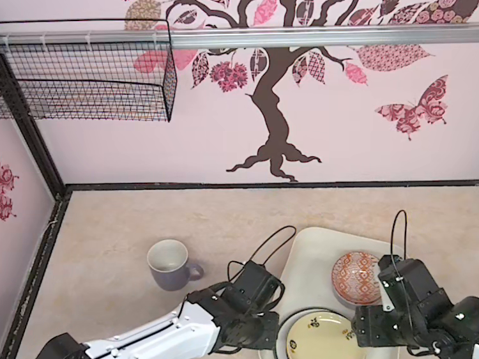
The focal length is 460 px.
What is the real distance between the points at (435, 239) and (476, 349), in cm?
61.6
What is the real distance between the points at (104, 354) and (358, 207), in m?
0.845
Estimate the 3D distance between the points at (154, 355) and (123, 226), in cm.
67.9
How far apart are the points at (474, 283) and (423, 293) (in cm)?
48.8
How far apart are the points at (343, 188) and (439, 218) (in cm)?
25.3
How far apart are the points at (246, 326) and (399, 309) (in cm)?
21.9
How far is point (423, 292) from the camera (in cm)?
63.1
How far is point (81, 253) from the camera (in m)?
1.104
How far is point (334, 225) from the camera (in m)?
1.152
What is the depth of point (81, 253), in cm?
110.2
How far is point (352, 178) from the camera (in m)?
1.270
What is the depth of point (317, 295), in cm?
100.3
